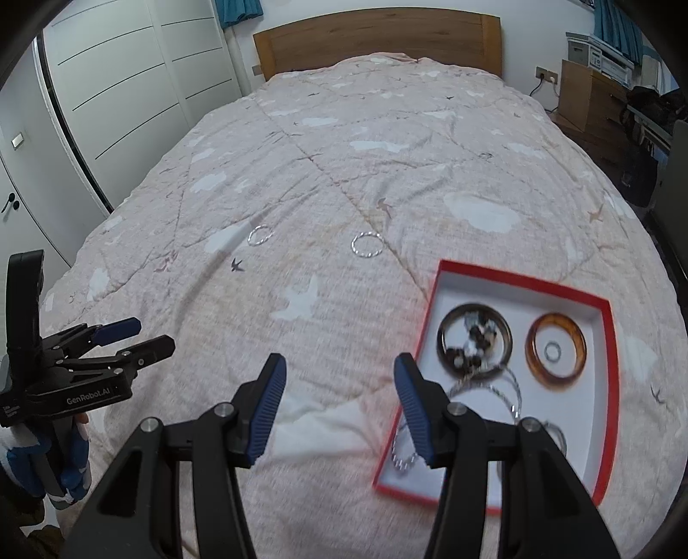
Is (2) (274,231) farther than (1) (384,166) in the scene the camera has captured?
No

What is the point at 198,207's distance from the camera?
43.9cm

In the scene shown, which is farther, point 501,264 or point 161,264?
point 161,264

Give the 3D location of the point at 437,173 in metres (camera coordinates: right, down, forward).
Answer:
(0.158, -0.190, 0.382)

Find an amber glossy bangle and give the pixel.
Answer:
(557, 351)

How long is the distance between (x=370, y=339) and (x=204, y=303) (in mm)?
200

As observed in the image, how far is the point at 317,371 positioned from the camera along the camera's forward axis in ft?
0.74

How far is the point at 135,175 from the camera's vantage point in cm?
92.3

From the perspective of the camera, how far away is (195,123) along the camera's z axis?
119.5 cm

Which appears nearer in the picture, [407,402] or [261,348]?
[407,402]

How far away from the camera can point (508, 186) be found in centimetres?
34.3

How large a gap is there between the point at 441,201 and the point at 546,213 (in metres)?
0.17

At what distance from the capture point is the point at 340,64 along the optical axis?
3.292 ft

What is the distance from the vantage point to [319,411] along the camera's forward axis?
20.5cm

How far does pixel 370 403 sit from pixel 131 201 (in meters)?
0.86

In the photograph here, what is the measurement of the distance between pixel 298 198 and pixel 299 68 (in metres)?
1.60

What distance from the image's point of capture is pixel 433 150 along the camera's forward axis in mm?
446

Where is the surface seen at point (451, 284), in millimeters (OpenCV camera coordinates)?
(112, -5, 249)
